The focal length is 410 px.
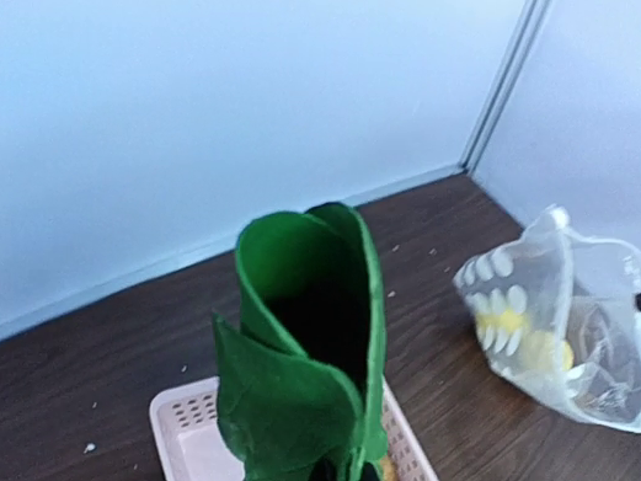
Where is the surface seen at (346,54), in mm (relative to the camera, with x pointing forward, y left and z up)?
(477, -30, 230)

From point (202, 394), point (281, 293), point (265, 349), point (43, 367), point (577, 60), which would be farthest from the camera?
point (577, 60)

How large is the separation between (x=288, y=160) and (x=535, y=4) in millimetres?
502

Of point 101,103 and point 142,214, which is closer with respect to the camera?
point 101,103

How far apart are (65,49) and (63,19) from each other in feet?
0.095

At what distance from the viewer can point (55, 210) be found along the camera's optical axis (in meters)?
0.390

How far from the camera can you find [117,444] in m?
0.355

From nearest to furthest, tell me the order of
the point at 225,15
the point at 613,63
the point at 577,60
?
1. the point at 225,15
2. the point at 613,63
3. the point at 577,60

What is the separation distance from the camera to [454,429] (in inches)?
16.56

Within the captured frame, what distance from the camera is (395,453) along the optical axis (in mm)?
342

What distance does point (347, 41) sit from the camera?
0.465m

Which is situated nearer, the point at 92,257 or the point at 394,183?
the point at 92,257

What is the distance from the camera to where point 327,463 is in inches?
3.28

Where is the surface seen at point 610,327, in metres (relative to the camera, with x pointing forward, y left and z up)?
(0.309, -0.266, -0.077)

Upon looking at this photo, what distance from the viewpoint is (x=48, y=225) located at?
1.296 feet

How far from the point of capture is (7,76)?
0.277 m

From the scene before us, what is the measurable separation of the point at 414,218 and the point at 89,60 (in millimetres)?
513

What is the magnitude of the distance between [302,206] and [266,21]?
292mm

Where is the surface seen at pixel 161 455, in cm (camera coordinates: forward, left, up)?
(28.5, 13.0, -17.0)

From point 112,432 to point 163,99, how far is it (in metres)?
0.347

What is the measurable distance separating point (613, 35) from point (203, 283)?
0.713m

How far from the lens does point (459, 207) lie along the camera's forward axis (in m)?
0.696

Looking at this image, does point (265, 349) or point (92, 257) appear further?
point (92, 257)
